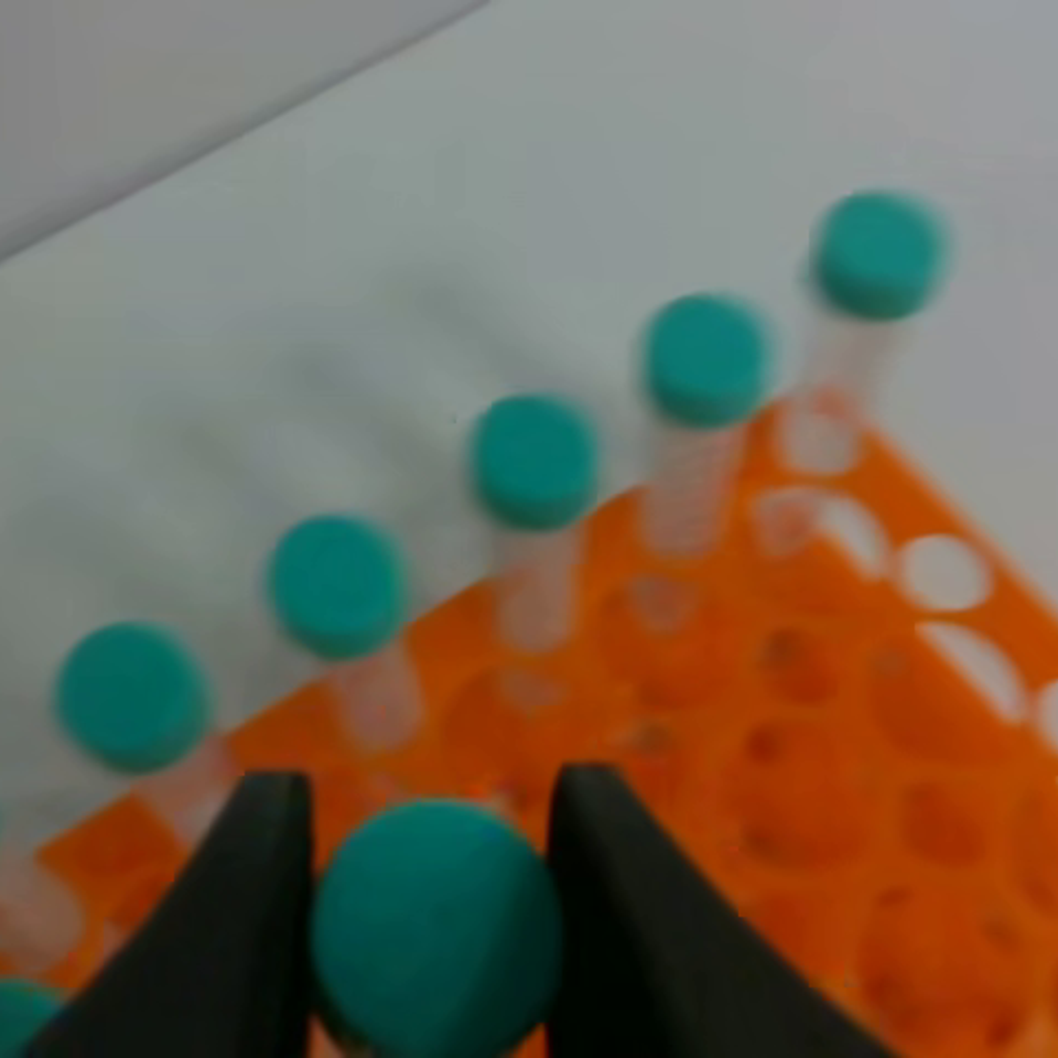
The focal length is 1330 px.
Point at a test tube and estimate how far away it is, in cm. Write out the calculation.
Position in the image: (133, 693)
Endpoints: (113, 768), (201, 676)
Span in pixels = √((201 − 113)² + (768 − 676)²) = 127 px
True span ≈ 1.8 cm
Distance = focal length × true span ÷ span in pixels = 1330 × 1.8 ÷ 127 = 18.9 cm
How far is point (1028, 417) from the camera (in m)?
0.356
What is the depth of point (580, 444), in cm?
21.1
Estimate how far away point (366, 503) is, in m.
0.351
